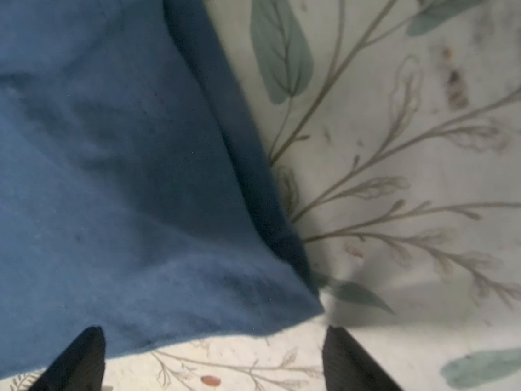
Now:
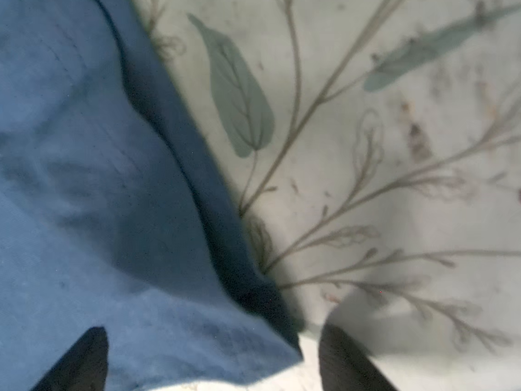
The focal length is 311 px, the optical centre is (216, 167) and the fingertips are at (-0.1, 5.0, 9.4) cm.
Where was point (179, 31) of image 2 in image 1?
out of view
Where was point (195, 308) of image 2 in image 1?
[216, 260]
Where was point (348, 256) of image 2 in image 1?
[375, 208]
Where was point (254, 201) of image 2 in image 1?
[285, 150]
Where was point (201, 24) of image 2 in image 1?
out of view
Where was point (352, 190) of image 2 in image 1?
[385, 140]
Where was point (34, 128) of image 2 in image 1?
[62, 67]
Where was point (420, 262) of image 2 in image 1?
[446, 214]
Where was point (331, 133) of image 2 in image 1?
[369, 79]
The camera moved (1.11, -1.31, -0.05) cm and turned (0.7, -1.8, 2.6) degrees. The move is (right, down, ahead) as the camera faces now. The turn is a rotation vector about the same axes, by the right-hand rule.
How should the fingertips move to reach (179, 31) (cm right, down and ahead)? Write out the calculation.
Match in image 1: out of view, so can't triangulate
Depth ≈ 7.6 cm
Right of the camera ≈ -0.9 cm
Down from the camera ≈ -3.1 cm
From the fingertips = (right, down, depth) - fingertips = (-0.9, -3.1, 7.6) - (-0.1, 5.0, 9.4) = (-0.8, -8.1, -1.8) cm
Is that point where the fingertips would close? no
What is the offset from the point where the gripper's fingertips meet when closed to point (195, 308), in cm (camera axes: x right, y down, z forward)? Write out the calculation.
Match in image 1: (216, 260)
Lens distortion: small
With the camera's turn undone = (216, 260) rotated by (-0.7, 1.8, -2.6) degrees = (230, 264)
Disparity in y = 264 - 308 = -44 px
Pixels from centre = 264 - 167 = 97 px
Depth = (focal length × move down - pixels from centre × move ahead) / disparity = (311 × (-1.31) - 97 × (-0.05)) / (-44) = (-407.41 - (-4.85)) / (-44) = -402.56 / (-44) = 9.1 cm
Right of the camera ≈ -0.6 cm
Down from the camera ≈ 3.9 cm
From the fingertips = (right, down, depth) - fingertips = (-0.6, 3.9, 9.1) - (-0.1, 5.0, 9.4) = (-0.5, -1.1, -0.3) cm
Is that point where the fingertips would close? maybe
